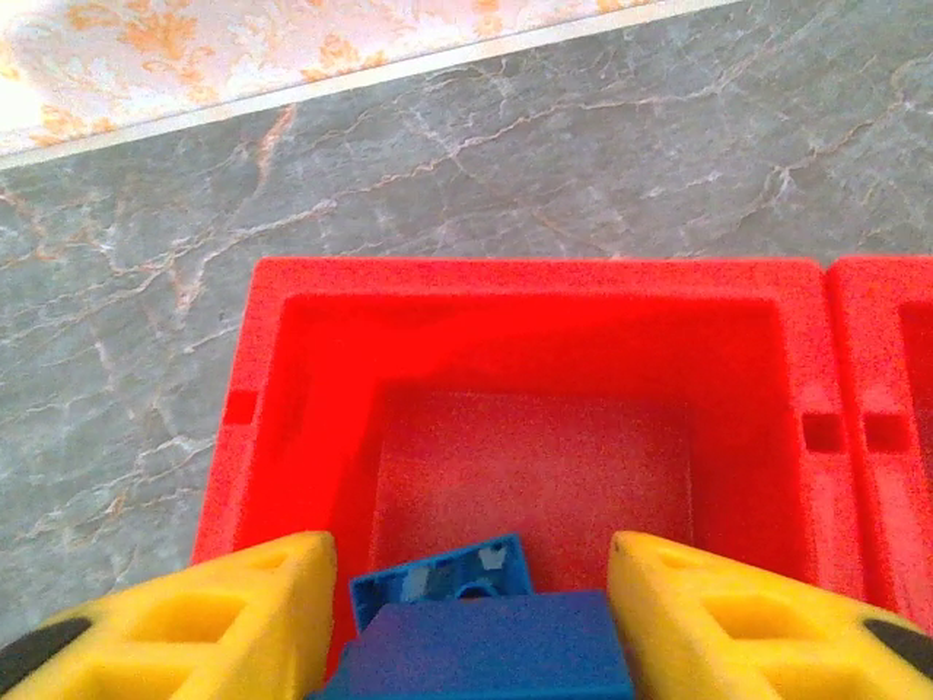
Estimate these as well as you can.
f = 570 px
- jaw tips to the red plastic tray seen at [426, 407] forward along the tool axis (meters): 0.09
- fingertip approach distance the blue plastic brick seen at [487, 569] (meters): 0.04
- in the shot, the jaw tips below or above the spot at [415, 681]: above
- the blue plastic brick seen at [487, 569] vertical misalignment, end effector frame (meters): down: 0.05
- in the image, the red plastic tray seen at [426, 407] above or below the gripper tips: above
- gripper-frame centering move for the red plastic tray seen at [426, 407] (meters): left: 0.02, then down: 0.03
